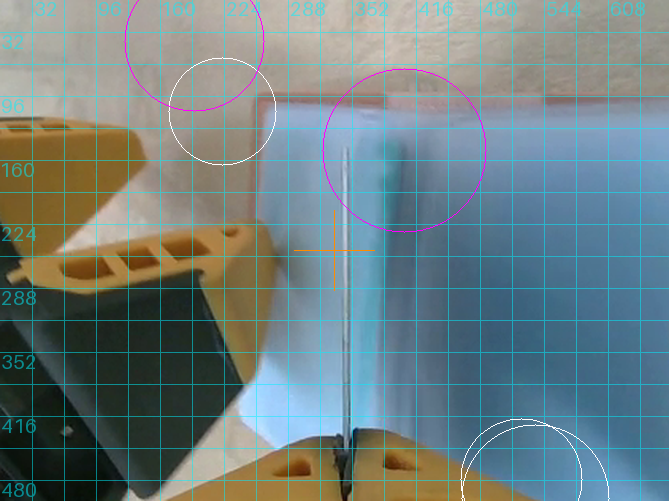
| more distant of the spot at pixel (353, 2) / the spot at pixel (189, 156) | The spot at pixel (189, 156) |
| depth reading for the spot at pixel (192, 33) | 221 millimeters |
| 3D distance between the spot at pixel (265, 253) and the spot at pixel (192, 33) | 100 millimeters |
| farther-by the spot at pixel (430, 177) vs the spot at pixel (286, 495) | 60 millimeters |
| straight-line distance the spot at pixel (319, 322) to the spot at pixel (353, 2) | 82 millimeters |
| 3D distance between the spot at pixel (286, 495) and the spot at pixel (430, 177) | 79 millimeters |
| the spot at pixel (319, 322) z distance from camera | 162 millimeters |
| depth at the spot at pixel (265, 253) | 167 millimeters |
